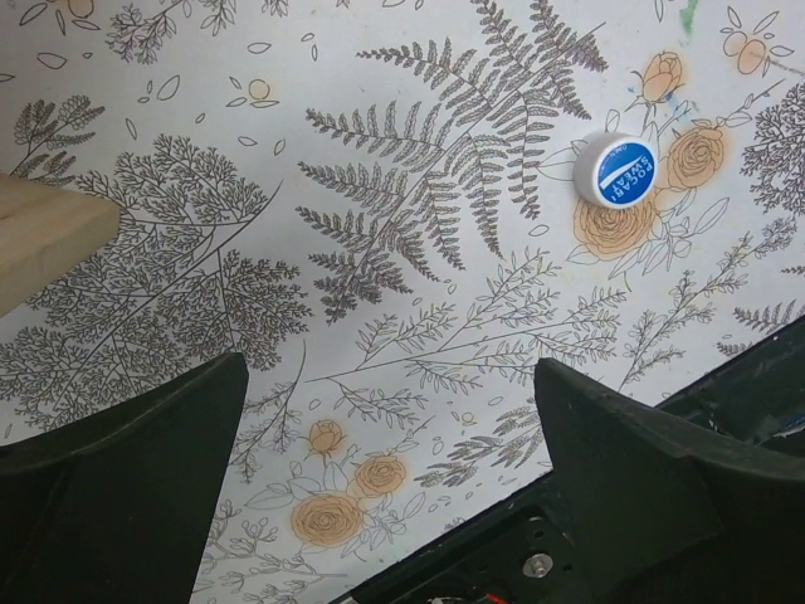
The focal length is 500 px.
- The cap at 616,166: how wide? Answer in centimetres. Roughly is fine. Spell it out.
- Three centimetres.
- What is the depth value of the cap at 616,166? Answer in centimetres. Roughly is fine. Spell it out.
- Twenty centimetres.
